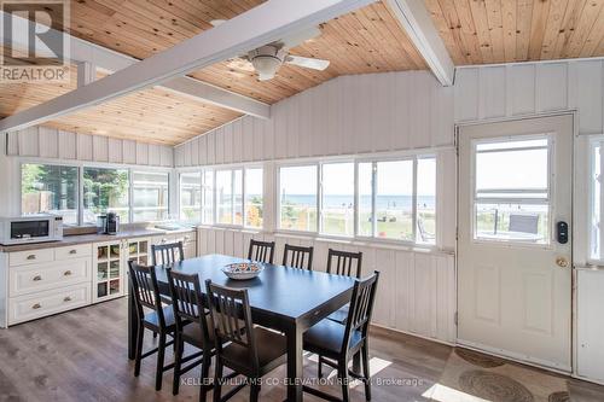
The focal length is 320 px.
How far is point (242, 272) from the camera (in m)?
2.797
